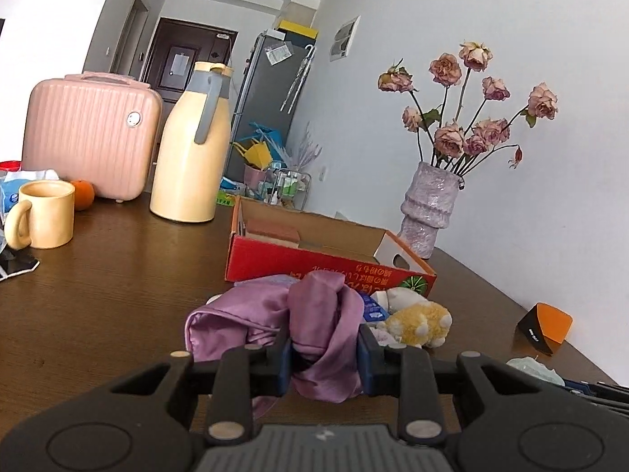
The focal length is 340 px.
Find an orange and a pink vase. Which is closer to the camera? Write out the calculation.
Orange: at (84, 190), depth ≈ 49.9 cm
Pink vase: at (427, 206), depth ≈ 82.9 cm
Compare the depths: 49.9 < 82.9
Closer to the camera: orange
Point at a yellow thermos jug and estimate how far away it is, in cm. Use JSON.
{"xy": [197, 131], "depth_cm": 54.2}
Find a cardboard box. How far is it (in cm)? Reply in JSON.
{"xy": [357, 241], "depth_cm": 73.0}
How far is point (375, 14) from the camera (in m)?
1.800
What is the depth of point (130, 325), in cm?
30.3
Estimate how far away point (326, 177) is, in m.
2.111
